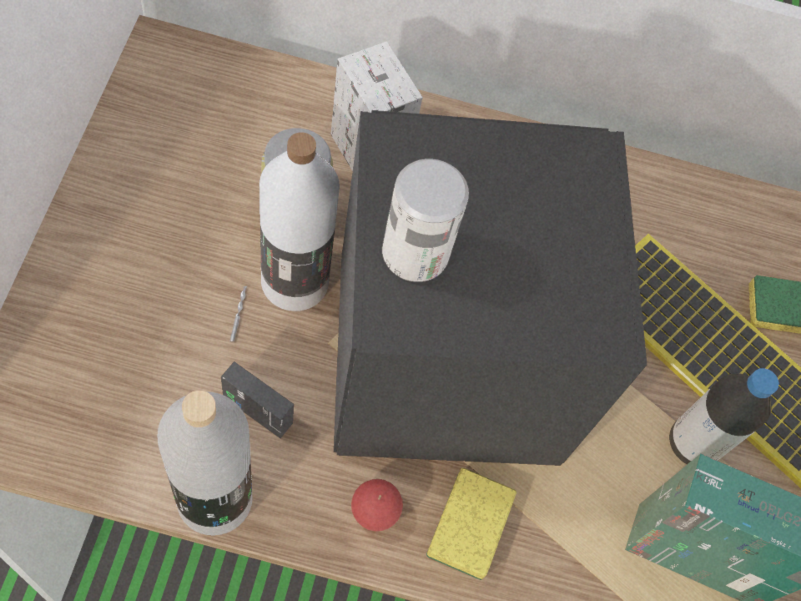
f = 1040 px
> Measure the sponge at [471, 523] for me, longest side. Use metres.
I make the sponge at [471, 523] about 0.11 m.
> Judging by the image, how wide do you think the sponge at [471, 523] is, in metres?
0.07 m wide.
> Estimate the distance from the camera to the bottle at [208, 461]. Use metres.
Close to 0.98 m.
